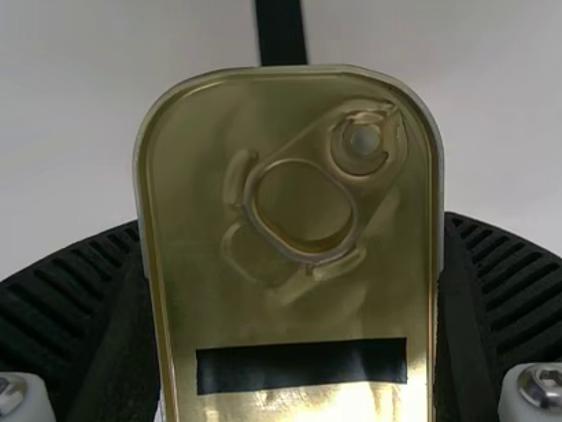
How far from the tin near column 300, row 289 is the spot at column 511, row 289? Reply in plain English.
Answer: Going straight from the spot at column 511, row 289 to the tin near column 300, row 289 covers 3.7 cm.
please estimate depth for the spot at column 82, row 185
Reply in plain English.
Answer: Seen from the camera, the spot at column 82, row 185 lies at a depth of 23.8 cm.
How far is the spot at column 373, row 256 away from the spot at column 532, row 314? Reply in plain English.
Answer: Measured in 3D, the distance from the spot at column 373, row 256 to the spot at column 532, row 314 is 3.0 cm.
Please tell me the depth of the tin near column 300, row 289 as seen from the camera. Reply in plain English.
Answer: The tin near column 300, row 289 appears at a camera distance of 10.0 cm.
Next, the distance between the spot at column 413, row 136 and the spot at column 191, row 389. Reply in plain English.
Answer: In the real scene, the spot at column 413, row 136 and the spot at column 191, row 389 are separated by 6.3 cm, point to point.
